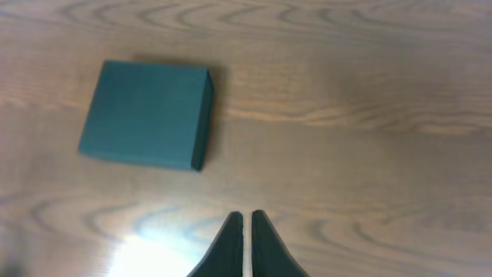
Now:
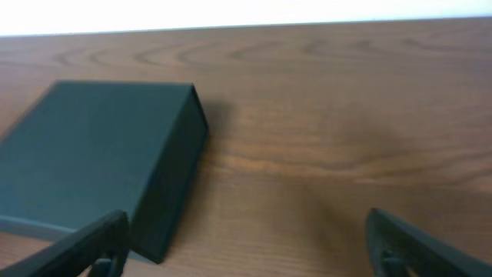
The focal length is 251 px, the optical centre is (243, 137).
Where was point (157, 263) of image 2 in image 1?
[198, 171]
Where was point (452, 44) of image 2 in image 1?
[384, 17]
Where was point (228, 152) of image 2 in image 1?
[229, 106]
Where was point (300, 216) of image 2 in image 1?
[272, 144]
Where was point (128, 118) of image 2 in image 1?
[171, 94]
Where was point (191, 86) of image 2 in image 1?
[207, 69]
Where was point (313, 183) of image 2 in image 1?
[280, 125]
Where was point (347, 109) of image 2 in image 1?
[304, 73]
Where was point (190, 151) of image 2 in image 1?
[207, 109]
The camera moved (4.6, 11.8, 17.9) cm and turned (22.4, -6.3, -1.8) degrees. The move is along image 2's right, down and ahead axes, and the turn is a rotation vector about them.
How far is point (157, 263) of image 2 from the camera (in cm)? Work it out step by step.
Match in image 1: (198, 171)
Lens distortion: small
With the camera's turn undone = (198, 171) rotated by (-22.4, 6.3, 1.8) degrees = (219, 280)
Parallax in x = 219 − 157 = 62 px
Pixels from centre = 219 − 243 = -24 px
Depth = (focal length × move right − pixels from centre × move ahead) ÷ parallax = (251 × 4.6 − (-24) × 17.9) ÷ 62 = (1154.6 − (-429.6)) ÷ 62 = 1584.2 ÷ 62 = 25.6 cm
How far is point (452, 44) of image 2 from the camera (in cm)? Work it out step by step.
Match in image 1: (384, 17)
Lens distortion: small
With the camera's turn undone = (384, 17) rotated by (-22.4, 6.3, 1.8) degrees = (409, 124)
Parallax in y = 124 − 44 = 80 px
Pixels from centre = 124 − 137 = -13 px
Depth = (focal length × move down − pixels from centre × move ahead) ÷ parallax = (251 × 11.8 − (-13) × 17.9) ÷ 80 = (2961.8 − (-232.7)) ÷ 80 = 3194.5 ÷ 80 = 39.9 cm
